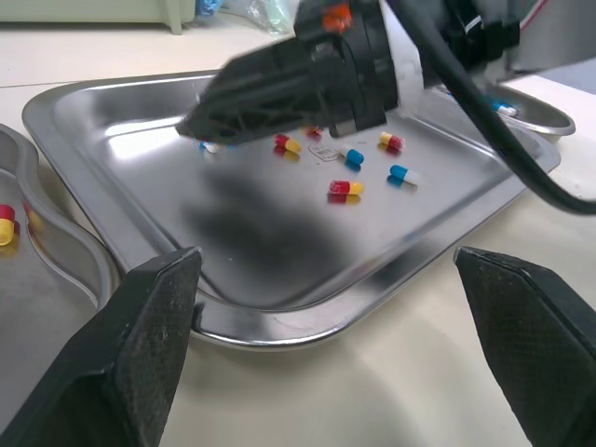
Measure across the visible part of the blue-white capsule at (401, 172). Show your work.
Physical size ≈ 2.0 cm
Edge pixels: (390, 168), (419, 180)
Size in the image = √((419 - 390)² + (180 - 168)²) = 31 px
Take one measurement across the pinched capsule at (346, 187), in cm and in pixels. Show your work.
Physical size ≈ 2.0 cm
Edge pixels: (329, 187), (363, 188)
Size in the image = √((363 - 329)² + (188 - 187)²) = 34 px
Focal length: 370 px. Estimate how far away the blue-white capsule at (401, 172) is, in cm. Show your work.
Distance = focal length × physical size / size in the image = 370 × 2.0 / 31 = 23.9 cm
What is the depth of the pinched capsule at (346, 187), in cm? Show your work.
Distance = focal length × physical size / size in the image = 370 × 2.0 / 34 = 21.8 cm
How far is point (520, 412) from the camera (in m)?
0.074
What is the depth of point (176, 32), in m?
0.412
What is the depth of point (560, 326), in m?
0.063
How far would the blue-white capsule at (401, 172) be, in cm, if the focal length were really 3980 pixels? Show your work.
Distance = focal length × physical size / size in the image = 3980 × 2.0 / 31 = 256.8 cm
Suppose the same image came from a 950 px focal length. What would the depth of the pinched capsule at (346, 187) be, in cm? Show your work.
Distance = focal length × physical size / size in the image = 950 × 2.0 / 34 = 55.9 cm
